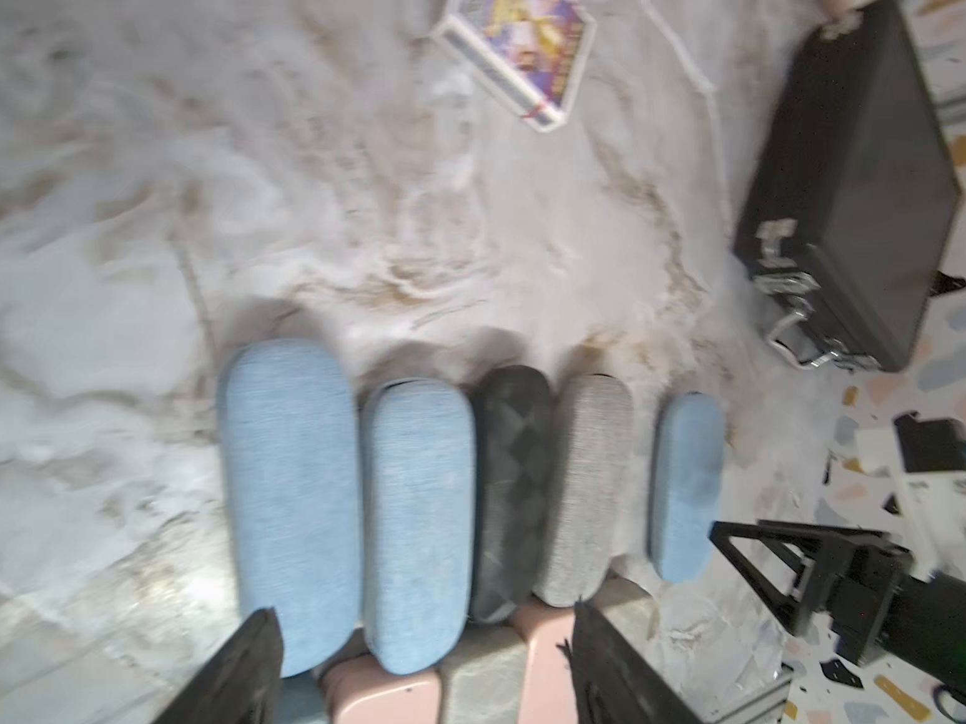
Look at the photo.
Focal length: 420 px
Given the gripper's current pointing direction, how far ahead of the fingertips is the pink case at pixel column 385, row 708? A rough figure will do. Something like 3 inches.
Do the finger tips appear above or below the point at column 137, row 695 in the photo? The finger tips appear above the point at column 137, row 695 in the photo.
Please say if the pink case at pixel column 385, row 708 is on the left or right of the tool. Left, I think.
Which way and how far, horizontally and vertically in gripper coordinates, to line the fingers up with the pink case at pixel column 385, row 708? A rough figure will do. It's 1 inch left and 7 inches down.
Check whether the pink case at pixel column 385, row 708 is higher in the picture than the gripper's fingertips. No.
